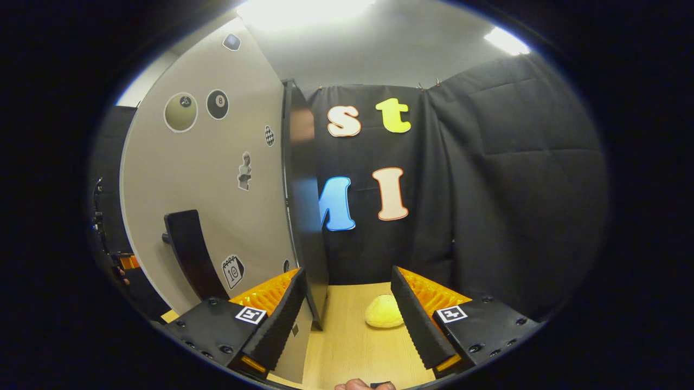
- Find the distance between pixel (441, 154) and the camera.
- 32.2 inches
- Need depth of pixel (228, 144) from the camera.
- 6.8 inches
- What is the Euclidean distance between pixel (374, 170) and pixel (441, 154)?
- 15.4 inches
